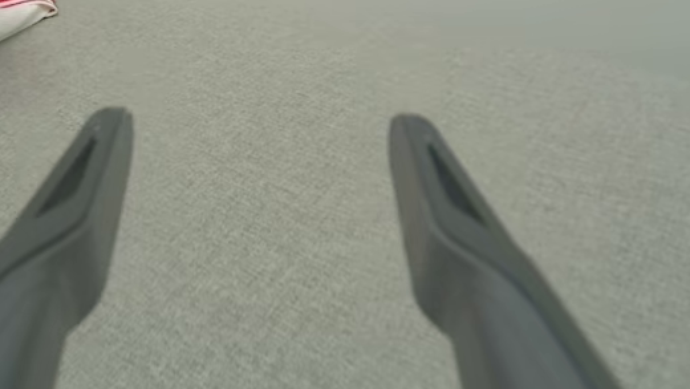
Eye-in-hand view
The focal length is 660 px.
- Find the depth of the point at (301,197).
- Estimated at 26.0 cm.
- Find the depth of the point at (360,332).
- Estimated at 21.2 cm.
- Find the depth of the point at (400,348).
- Estimated at 20.7 cm.
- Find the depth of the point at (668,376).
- Estimated at 19.9 cm.
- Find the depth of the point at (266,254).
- Estimated at 23.8 cm.
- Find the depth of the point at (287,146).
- Estimated at 28.6 cm.
